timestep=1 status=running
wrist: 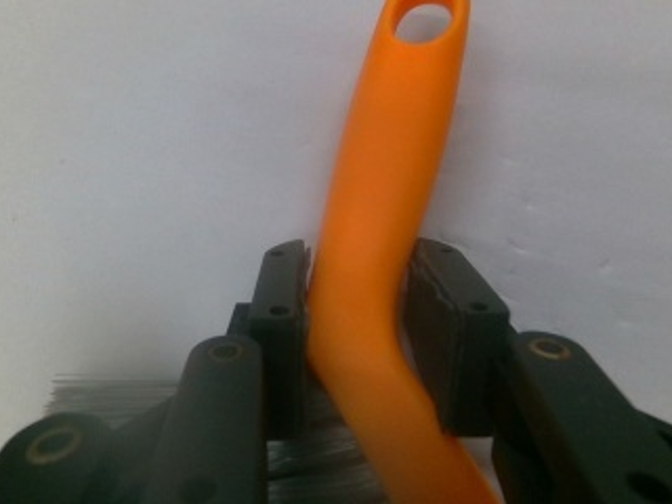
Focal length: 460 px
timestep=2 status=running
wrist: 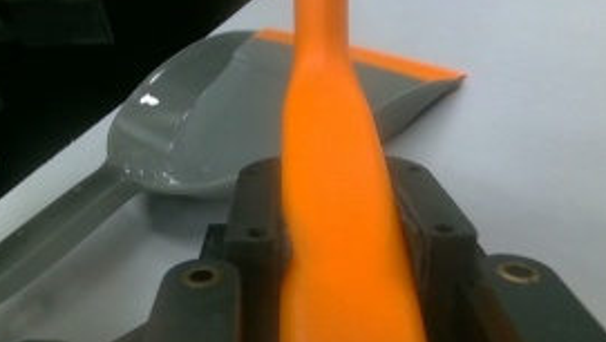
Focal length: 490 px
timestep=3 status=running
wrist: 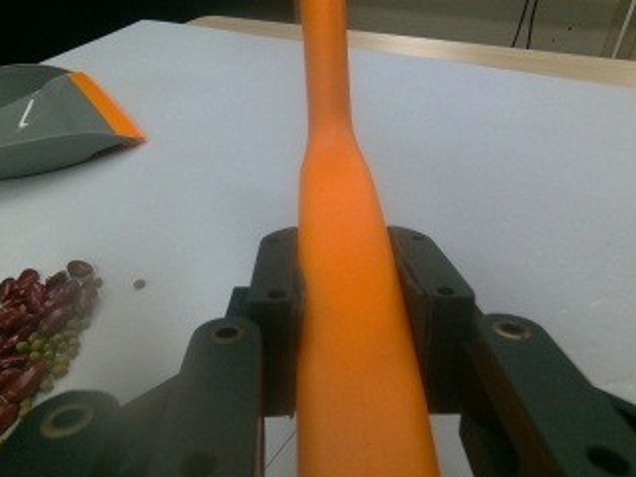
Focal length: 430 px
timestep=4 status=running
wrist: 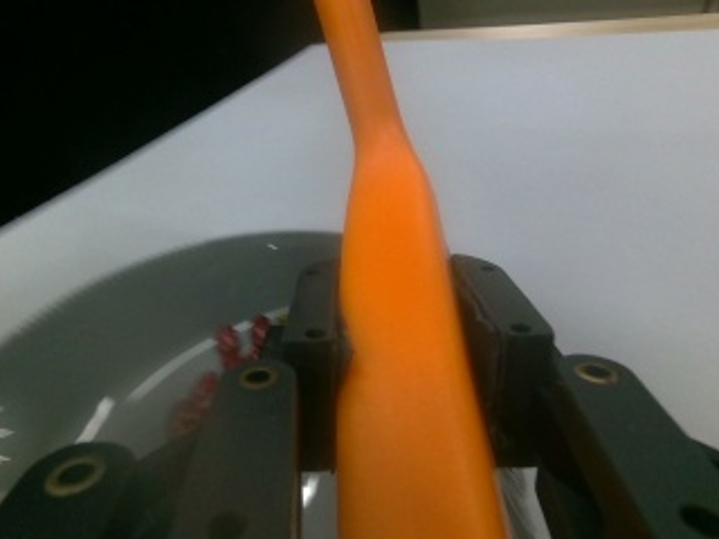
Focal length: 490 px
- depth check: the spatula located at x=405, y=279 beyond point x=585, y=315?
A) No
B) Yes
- A
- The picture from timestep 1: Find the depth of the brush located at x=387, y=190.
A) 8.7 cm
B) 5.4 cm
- A
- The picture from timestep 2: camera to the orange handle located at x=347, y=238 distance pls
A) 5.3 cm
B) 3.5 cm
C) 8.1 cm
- C
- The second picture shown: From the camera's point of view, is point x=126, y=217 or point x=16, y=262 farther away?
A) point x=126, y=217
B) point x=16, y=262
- A
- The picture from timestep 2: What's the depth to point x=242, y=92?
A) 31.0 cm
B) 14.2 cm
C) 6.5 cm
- A
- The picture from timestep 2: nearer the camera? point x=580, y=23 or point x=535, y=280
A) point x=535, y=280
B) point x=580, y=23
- A
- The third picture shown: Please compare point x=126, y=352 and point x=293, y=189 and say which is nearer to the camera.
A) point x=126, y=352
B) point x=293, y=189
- A
